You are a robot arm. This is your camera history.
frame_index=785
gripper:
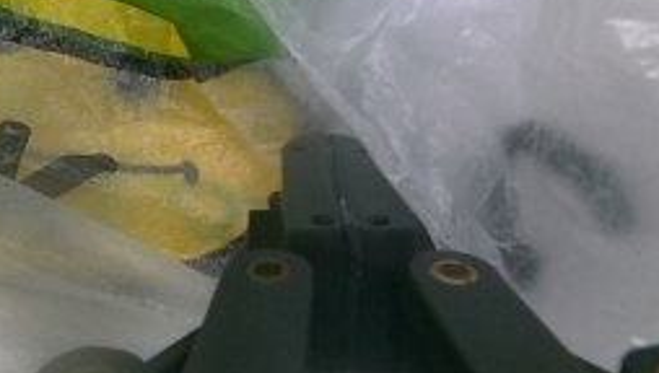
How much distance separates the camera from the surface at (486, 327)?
6.5 cm
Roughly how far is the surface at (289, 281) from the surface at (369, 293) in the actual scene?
1.6 cm
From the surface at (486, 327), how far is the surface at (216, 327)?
3.0 cm
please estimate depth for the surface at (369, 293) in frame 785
8.1 cm
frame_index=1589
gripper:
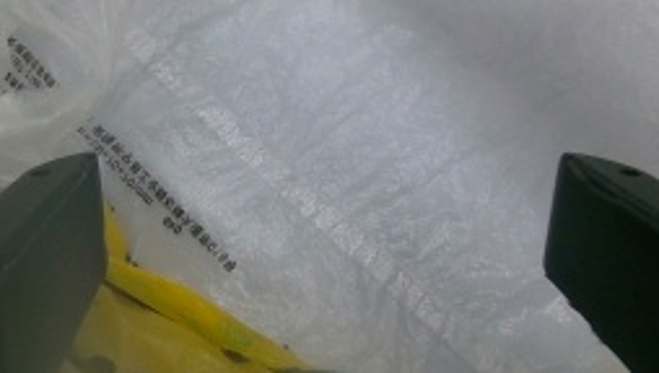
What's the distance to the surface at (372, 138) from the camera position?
17.1 cm
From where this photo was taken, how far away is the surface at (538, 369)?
15.2 cm
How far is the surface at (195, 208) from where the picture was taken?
16.4 cm
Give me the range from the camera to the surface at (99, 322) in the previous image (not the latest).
9.6 cm
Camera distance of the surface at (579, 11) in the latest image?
18.2 cm
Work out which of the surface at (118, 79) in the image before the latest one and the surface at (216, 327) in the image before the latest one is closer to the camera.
the surface at (216, 327) in the image before the latest one
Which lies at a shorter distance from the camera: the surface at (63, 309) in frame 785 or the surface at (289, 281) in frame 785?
the surface at (289, 281) in frame 785
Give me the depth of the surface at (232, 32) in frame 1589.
18.1 cm
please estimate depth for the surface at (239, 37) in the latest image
18.0 cm
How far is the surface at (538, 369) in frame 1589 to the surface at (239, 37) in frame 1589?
12.9 cm
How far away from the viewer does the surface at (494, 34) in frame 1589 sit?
18.0 cm
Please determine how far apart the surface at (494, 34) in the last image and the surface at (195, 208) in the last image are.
10.7 cm
